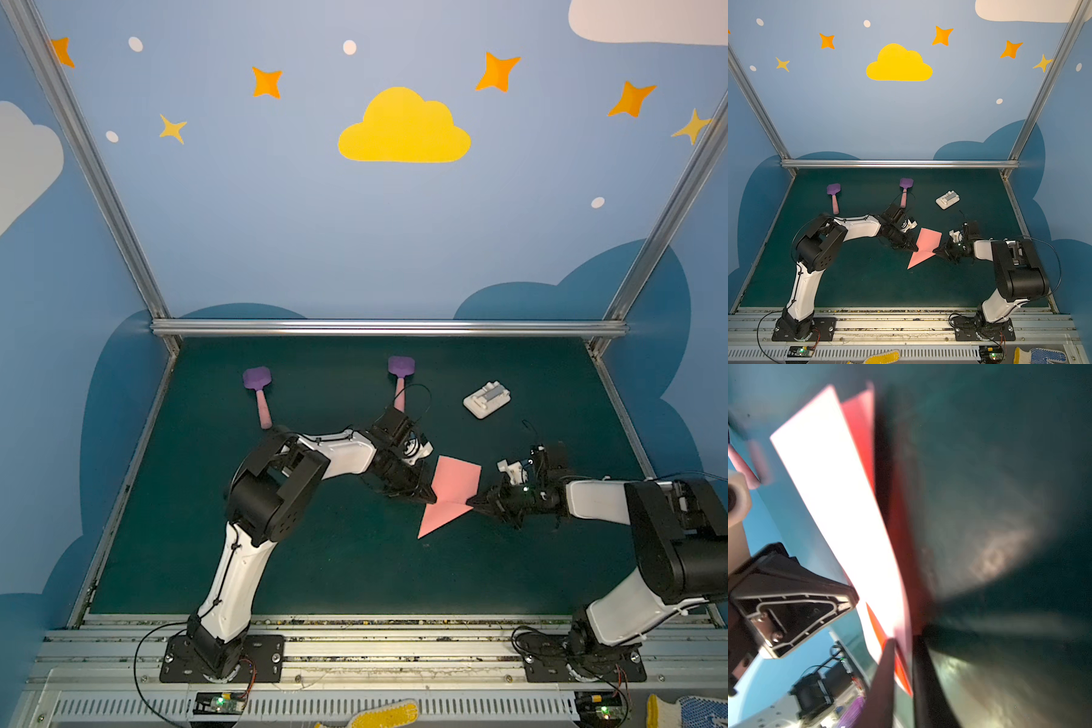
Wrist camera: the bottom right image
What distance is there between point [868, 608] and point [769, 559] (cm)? Best guess: 8.0 cm.
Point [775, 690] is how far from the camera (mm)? It's roughly 717 mm from the lens.
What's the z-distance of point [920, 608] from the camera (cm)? It's about 8.4 cm away.
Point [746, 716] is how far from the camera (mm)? The depth is 676 mm.
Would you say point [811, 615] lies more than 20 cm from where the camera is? Nope.
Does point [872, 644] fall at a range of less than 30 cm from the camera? Yep.
